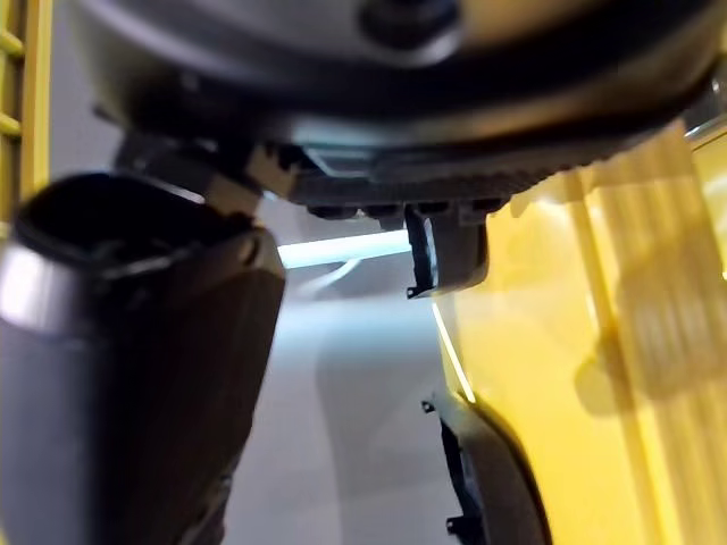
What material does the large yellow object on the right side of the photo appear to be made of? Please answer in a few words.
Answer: Smooth, glossy plastic
Tell me which of the housing at (x=490, y=477) and the surface at (x=462, y=403) is more distant from the lens.
Answer: The surface at (x=462, y=403) is the more distant one.
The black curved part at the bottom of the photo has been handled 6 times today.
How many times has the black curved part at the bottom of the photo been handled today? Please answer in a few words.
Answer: 6 times
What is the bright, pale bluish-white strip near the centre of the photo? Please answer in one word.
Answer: Light
What is the distance between the camera and the surface at (x=244, y=386)?
Answer: The depth is 6.7 centimeters.
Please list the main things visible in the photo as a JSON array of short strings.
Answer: ["yellow ribbed container", "black curved part at the bottom", "small black part in the middle", "large dark rounded part at the top", "dark gripper part on the left", "grey surface", "bright strip of light"]
